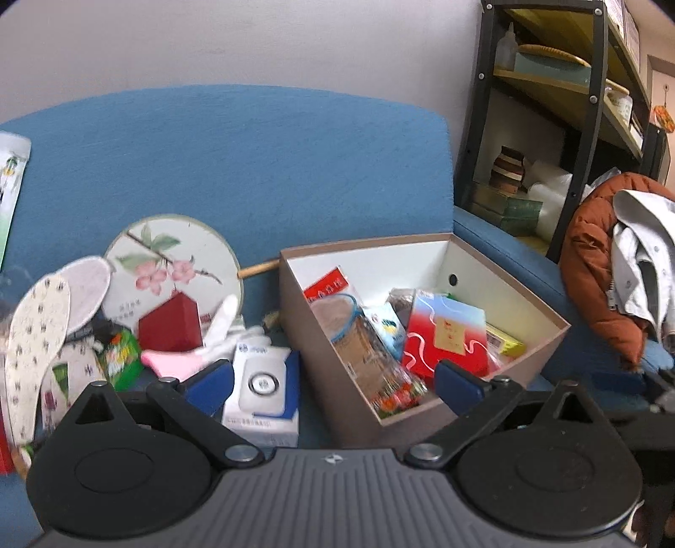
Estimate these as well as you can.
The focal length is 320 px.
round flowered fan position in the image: column 168, row 261
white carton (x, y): column 262, row 387
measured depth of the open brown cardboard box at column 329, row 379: 27.2 centimetres
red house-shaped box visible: 1
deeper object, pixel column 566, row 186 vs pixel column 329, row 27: Pixel column 566, row 186
